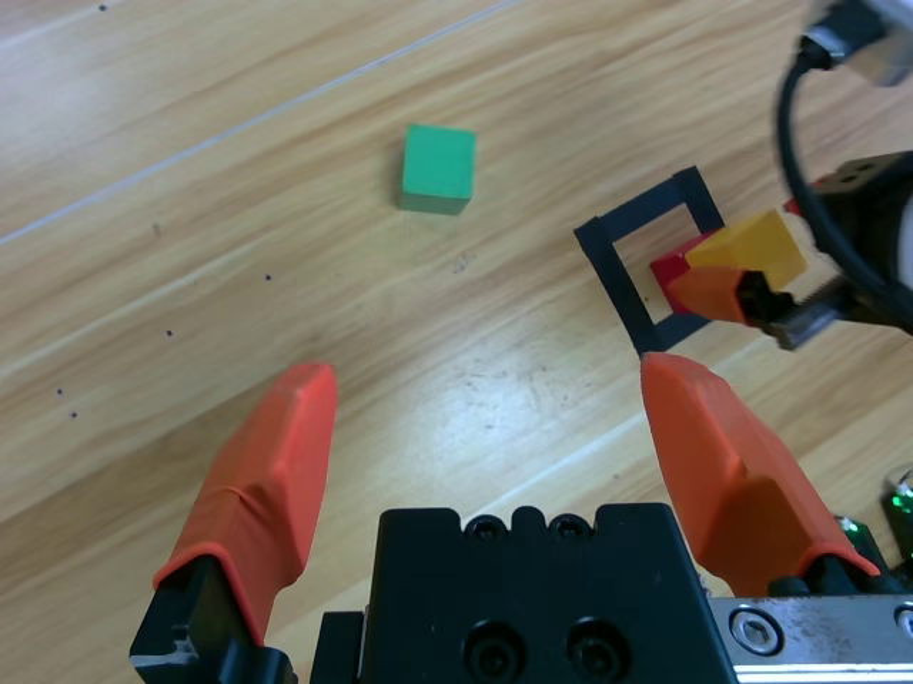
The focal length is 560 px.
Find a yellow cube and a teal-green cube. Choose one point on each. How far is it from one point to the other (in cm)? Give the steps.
Yellow cube: at (759, 242), depth ≈ 31.0 cm
Teal-green cube: at (438, 164), depth ≈ 32.2 cm
Difference in the image plane ≈ 18.5 cm
Depth difference = 32.2 − 31.0 = 1.2 cm
Distance = √(difference in the image plane² + depth difference²) = √(18.5² + 1.2²) = 18.5 cm
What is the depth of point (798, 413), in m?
0.401
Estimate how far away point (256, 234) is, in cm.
34.4
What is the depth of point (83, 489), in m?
0.327
